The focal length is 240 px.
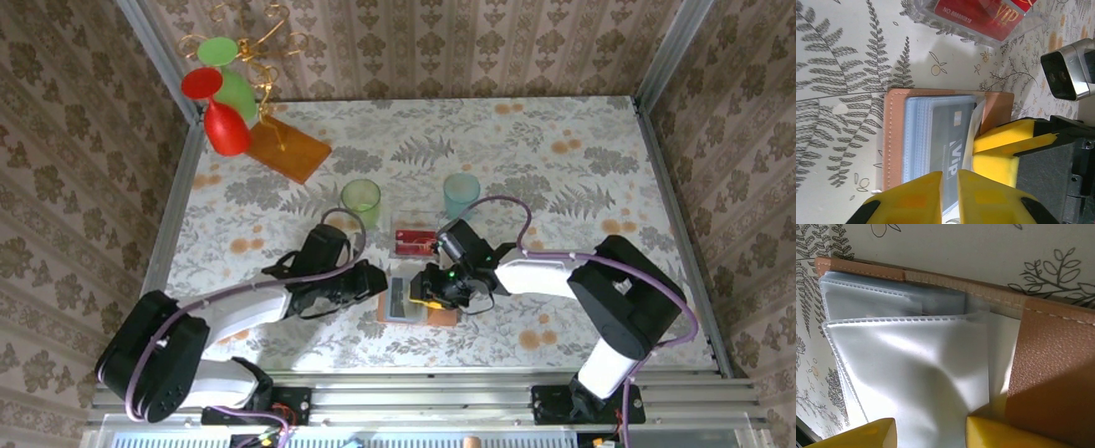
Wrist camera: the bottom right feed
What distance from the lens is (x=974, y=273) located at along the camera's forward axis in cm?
7.3

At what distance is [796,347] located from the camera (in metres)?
0.195

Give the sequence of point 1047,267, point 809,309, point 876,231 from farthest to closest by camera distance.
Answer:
1. point 809,309
2. point 876,231
3. point 1047,267

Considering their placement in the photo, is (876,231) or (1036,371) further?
(876,231)

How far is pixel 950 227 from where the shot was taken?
72 mm

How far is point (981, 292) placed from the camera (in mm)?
72

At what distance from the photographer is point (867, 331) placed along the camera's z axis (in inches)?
3.47

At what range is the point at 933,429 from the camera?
0.321 ft

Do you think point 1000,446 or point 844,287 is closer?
point 1000,446

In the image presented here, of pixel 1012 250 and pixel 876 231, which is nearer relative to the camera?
pixel 1012 250

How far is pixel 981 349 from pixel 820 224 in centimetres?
9.7

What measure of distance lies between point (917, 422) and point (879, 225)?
0.079 meters

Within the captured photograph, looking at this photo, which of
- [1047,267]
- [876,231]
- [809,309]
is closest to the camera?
[1047,267]

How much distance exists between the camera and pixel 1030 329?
6.5 centimetres

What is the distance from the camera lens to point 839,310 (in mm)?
101

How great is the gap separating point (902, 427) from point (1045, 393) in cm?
6.7

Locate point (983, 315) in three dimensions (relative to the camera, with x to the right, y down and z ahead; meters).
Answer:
(0.011, -0.006, 0.072)

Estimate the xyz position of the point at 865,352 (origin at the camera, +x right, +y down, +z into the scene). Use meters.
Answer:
(-0.032, 0.007, 0.096)

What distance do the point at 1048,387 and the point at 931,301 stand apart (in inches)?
1.64

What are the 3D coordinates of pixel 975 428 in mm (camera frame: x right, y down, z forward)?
(10, 30, 80)

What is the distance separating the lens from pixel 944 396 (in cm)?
8.8

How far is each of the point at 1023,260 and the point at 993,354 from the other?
28 mm

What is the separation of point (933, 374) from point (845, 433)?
3.4cm
